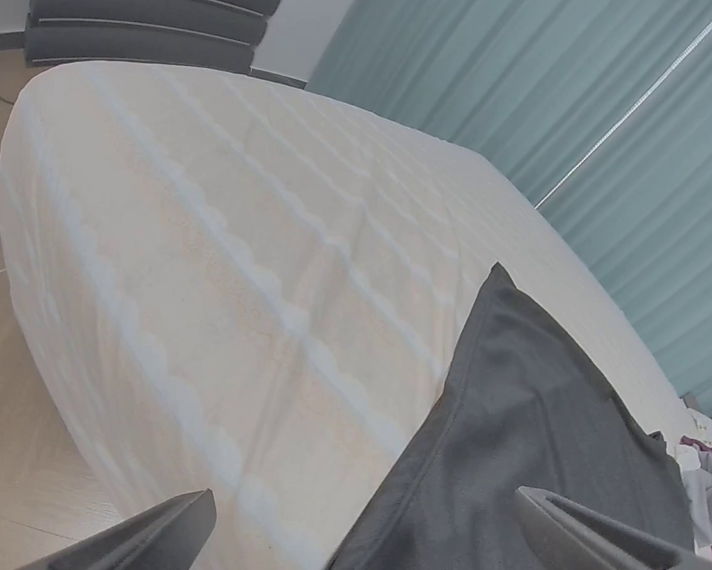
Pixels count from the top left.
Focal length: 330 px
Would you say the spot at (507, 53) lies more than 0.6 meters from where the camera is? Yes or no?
Yes.
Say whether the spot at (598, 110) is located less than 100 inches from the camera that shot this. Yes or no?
Yes.
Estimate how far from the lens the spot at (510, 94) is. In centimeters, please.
145.8 centimeters.
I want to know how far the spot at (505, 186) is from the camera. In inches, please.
41.9 inches.
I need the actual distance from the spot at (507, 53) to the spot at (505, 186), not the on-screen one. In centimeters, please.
93.7 centimeters.
